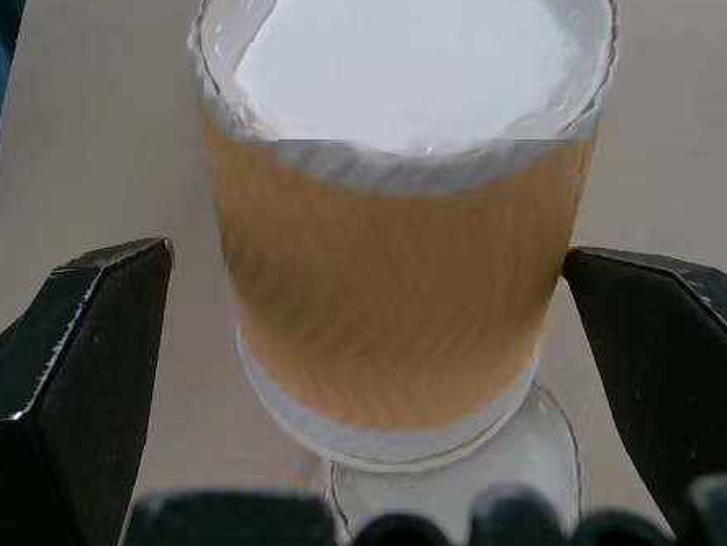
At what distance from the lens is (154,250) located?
8.3 centimetres

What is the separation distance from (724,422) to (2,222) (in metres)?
0.253

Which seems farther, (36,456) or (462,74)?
(462,74)

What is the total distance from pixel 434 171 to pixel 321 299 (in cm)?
2.5

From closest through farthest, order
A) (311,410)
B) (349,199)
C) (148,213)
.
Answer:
(349,199) < (311,410) < (148,213)

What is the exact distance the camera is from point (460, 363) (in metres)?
0.094

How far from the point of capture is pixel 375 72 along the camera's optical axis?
3.56 inches

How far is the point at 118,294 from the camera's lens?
0.073 m

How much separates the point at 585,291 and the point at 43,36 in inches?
11.81

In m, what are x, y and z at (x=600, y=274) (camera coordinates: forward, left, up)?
(0.089, -0.032, 0.000)

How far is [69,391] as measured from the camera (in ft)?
0.201

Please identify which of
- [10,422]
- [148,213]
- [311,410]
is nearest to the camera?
[10,422]

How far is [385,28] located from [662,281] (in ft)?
0.172

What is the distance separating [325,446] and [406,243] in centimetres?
4.3

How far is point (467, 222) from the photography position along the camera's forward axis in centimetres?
8.1

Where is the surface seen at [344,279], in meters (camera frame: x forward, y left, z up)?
(0.085, 0.003, -0.001)

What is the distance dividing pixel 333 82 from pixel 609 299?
47mm

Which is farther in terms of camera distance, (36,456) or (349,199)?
(349,199)

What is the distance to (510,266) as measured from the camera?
0.090 meters

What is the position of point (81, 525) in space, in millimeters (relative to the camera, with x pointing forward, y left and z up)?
(63, 28, -25)

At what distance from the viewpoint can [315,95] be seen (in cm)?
8.7

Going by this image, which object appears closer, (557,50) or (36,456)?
(36,456)

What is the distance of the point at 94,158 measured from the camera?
26.2 cm
